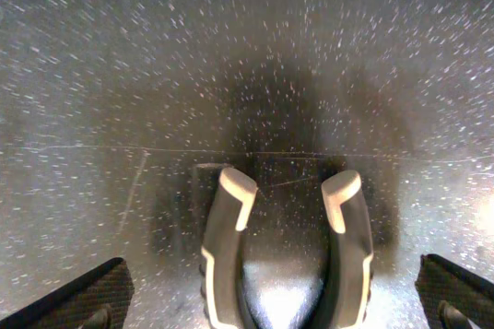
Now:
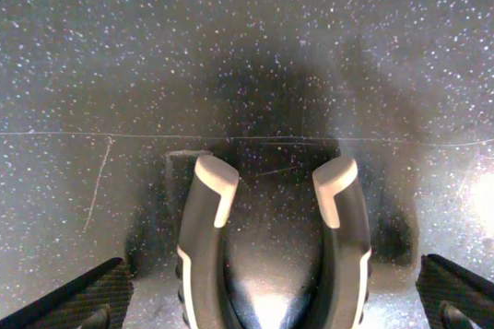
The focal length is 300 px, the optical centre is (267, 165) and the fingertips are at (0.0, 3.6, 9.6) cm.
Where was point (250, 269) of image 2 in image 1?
[264, 271]
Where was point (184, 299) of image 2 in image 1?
[207, 295]
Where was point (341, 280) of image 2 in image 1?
[346, 282]
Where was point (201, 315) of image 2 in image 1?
[221, 310]
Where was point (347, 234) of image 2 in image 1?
[352, 239]
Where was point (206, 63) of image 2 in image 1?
[231, 88]
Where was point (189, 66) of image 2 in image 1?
[216, 91]
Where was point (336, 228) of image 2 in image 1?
[342, 233]
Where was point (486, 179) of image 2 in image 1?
[477, 192]
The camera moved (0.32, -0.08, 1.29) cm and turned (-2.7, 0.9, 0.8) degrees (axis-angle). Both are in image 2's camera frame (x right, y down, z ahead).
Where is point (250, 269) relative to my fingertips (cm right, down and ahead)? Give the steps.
Same point in image 1: (264, 271)
Lens distortion: small
With the camera's turn undone = (264, 271) rotated by (2.7, -0.9, -0.8) degrees = (261, 255)
Disparity in y = 255 − 269 = -14 px
Pixels from centre = 255 − 165 = 90 px
Depth = (focal length × move down − pixels from centre × move ahead) / disparity = (300 × (-0.08) − 90 × 1.29) / (-14) = (-24 − 116.1) / (-14) = -140.1 / (-14) = 10.0 cm
Right of the camera = (x − centre x) × depth / focal length = (250 − 267) × 10.0 / 300 = -0.6 cm
Down from the camera = (y − centre y) × depth / focal length = (269 − 165) × 10.0 / 300 = 3.5 cm
From the fingertips = (right, down, depth) − fingertips = (-0.6, 3.5, 10.0) − (0.0, 3.6, 9.6) = (-0.6, -0.1, 0.4) cm
Between the fingers? yes
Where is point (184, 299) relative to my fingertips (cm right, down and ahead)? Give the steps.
Same point in image 1: (207, 295)
Lens distortion: small
With the camera's turn undone = (207, 295) rotated by (2.7, -0.9, -0.8) degrees = (205, 280)
Disparity in x = 205 − 184 = 21 px
Pixels from centre = 205 − 267 = -62 px
Depth = (focal length × move right − pixels from centre × move ahead) / disparity = (300 × 0.32 − (-62) × 1.29) / 21 = (96 − (-79.98)) / 21 = 175.98 / 21 = 8.4 cm
Right of the camera = (x − centre x) × depth / focal length = (184 − 267) × 8.4 / 300 = -2.3 cm
Down from the camera = (y − centre y) × depth / focal length = (299 − 165) × 8.4 / 300 = 3.8 cm
From the fingertips = (right, down, depth) − fingertips = (-2.3, 3.8, 8.4) − (0.0, 3.6, 9.6) = (-2.3, 0.2, -1.2) cm
Between the fingers? maybe
